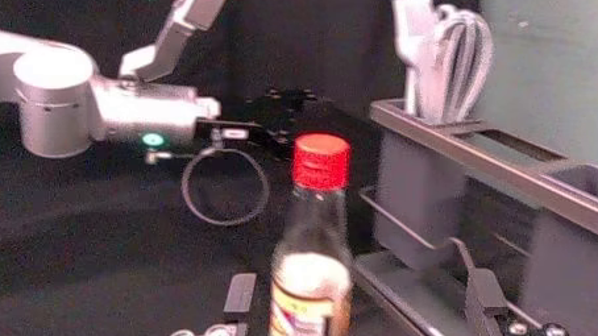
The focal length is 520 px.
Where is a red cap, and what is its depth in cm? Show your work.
Location: (320, 156)
Edge pixels: (295, 159), (348, 164)
Size in the image = sqrt((348 - 295)**2 + (164 - 159)**2) = 53 px
True size ~ 3.0 cm
Distance from the camera = focal length * true size / size in the image = 520 * 3.0 / 53 = 29.4 cm
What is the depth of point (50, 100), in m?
0.42
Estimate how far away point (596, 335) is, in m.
0.27
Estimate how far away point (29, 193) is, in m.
0.55
